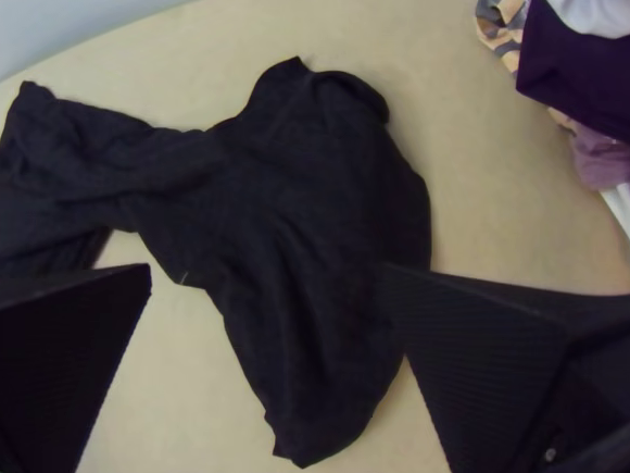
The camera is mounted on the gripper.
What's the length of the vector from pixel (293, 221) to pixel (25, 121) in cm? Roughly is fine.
46 cm

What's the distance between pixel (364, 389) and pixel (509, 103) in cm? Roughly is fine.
25 cm

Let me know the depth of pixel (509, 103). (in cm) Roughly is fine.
27 cm

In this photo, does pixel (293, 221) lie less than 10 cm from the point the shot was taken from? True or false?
false

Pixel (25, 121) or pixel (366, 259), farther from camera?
pixel (25, 121)

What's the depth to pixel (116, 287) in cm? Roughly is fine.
8 cm

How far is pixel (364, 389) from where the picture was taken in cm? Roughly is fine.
24 cm

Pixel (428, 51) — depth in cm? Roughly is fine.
29 cm

